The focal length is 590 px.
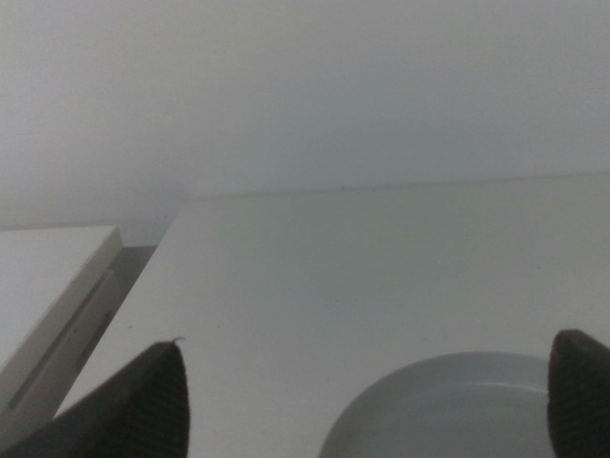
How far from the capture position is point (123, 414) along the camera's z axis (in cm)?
9.2

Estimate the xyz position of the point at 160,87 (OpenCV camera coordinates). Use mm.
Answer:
(-142, -141, 603)

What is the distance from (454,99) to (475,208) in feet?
0.36

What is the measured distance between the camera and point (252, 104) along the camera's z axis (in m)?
0.60

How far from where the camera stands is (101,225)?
687 millimetres

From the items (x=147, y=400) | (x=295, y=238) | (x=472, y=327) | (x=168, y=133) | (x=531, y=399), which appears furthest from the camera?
(x=168, y=133)

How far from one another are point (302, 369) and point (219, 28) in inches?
13.49

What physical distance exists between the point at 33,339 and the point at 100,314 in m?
0.11

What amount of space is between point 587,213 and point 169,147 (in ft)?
1.37

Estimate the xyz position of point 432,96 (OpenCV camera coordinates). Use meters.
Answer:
(0.126, -0.131, 0.580)

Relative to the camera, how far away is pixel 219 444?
343 millimetres

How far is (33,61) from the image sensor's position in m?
0.60

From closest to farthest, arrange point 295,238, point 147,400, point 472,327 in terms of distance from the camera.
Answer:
point 147,400 → point 472,327 → point 295,238

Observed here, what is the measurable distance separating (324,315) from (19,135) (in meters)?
0.40

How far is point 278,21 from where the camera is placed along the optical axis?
0.56 meters

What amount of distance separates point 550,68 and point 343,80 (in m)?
0.20

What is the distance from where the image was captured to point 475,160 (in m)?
0.61

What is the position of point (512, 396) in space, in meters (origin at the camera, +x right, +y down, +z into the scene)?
(0.120, 0.098, 0.339)

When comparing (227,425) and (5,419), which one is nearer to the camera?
(227,425)

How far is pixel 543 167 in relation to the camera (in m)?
0.60

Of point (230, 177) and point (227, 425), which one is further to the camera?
point (230, 177)

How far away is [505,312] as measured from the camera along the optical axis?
0.42 meters

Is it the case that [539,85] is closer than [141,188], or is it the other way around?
[539,85]
